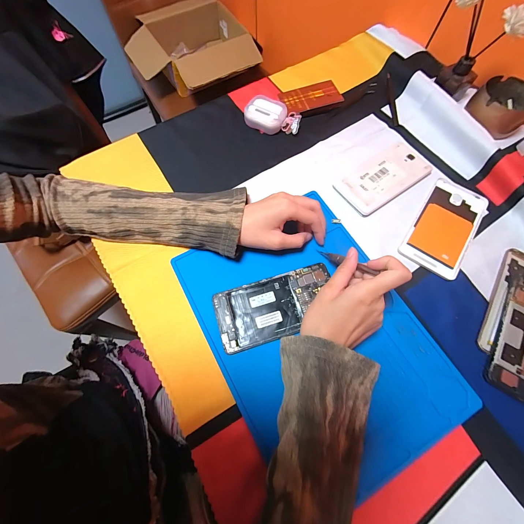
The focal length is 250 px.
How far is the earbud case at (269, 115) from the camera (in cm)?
41.7
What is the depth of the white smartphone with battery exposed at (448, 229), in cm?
35.3
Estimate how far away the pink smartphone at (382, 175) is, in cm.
38.0
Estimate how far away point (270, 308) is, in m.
0.301
